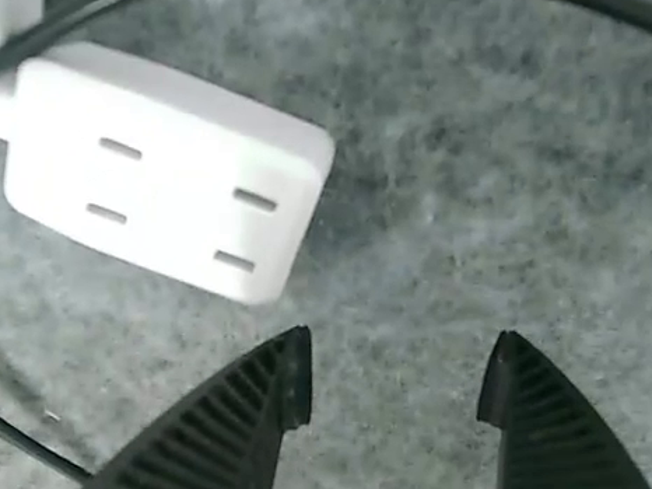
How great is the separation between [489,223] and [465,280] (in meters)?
0.014

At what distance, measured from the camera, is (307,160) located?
0.099 m

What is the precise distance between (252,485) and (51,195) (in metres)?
0.058

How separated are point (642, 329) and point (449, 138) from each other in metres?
0.061

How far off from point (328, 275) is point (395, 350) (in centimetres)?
2.4

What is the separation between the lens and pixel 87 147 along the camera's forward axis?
0.103 m

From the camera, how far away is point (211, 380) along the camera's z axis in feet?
0.353

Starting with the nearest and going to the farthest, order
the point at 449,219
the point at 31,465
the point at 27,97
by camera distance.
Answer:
the point at 27,97 < the point at 449,219 < the point at 31,465

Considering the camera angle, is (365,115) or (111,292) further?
(111,292)

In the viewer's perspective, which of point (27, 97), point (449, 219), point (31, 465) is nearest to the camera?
point (27, 97)

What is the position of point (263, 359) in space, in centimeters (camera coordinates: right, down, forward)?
(-1.1, 2.1, 11.5)

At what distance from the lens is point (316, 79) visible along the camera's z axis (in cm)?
11.3

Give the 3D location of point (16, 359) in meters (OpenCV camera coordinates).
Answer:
(-0.070, 0.026, 0.149)

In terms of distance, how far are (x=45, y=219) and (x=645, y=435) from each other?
0.447 feet

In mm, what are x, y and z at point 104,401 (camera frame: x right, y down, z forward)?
(-52, 37, 153)

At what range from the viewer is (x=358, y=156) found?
11.9 centimetres

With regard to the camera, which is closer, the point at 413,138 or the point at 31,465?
the point at 413,138

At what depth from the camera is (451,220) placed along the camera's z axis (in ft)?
0.404

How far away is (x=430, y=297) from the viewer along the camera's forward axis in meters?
0.132

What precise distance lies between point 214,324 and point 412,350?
4.4cm

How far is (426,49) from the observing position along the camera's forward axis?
0.357ft

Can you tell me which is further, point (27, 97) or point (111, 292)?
point (111, 292)

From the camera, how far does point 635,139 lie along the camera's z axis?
4.43 inches
